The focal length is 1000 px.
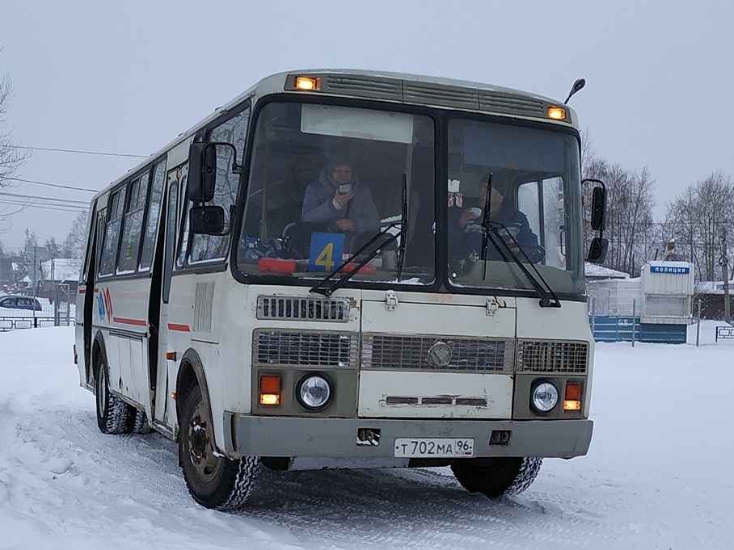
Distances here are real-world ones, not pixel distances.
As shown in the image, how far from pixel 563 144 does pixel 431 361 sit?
193cm

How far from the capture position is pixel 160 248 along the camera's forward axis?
8.97 metres

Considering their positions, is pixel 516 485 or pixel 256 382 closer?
pixel 256 382

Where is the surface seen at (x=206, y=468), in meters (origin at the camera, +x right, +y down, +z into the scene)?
(-1.17, 1.41, 7.31)

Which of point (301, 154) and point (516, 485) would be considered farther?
point (516, 485)

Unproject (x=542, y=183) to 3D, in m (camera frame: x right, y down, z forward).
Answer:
(1.24, -0.65, 7.14)

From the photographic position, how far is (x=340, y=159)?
664 cm

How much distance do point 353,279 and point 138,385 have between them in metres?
3.91

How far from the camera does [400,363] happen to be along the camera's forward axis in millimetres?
6512

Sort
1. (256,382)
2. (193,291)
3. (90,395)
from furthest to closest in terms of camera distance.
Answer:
(90,395)
(193,291)
(256,382)

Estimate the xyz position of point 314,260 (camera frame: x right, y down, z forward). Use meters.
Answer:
(-0.34, -0.09, 6.47)

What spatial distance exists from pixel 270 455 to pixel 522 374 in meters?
1.79

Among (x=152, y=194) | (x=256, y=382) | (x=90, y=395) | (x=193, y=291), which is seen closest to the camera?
(x=256, y=382)

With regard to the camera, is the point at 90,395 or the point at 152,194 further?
the point at 90,395

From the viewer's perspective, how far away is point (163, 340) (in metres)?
8.58

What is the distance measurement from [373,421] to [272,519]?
1278 millimetres

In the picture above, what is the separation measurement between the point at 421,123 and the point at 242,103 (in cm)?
125

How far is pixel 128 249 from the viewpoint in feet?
34.6

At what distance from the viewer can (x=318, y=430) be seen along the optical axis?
632cm

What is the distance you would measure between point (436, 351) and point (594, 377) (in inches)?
645

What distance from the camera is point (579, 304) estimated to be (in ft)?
23.0

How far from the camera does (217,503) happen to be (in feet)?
23.4

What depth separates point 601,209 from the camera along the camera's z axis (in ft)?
24.4
